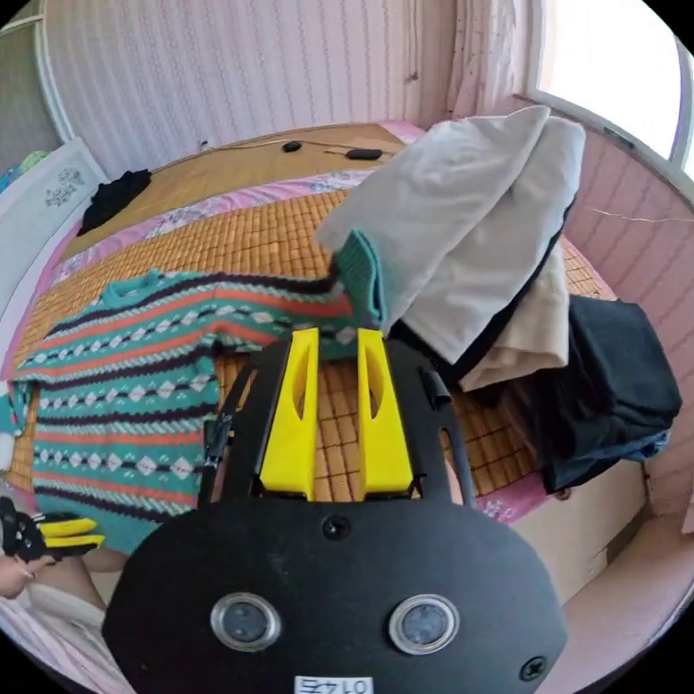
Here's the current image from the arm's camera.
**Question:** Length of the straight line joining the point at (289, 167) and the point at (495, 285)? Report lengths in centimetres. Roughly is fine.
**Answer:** 107cm.

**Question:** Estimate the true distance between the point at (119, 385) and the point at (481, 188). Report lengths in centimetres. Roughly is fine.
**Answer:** 71cm.

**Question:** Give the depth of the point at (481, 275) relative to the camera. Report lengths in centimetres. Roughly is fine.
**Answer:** 26cm.

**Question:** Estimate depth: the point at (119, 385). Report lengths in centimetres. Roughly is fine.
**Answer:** 39cm.

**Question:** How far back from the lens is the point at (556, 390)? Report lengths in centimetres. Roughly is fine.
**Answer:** 26cm.

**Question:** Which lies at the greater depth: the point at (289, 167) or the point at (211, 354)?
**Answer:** The point at (289, 167).

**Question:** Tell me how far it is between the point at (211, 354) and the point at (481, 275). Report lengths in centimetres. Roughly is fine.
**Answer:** 45cm.

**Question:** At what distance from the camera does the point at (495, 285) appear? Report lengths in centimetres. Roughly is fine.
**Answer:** 26cm.

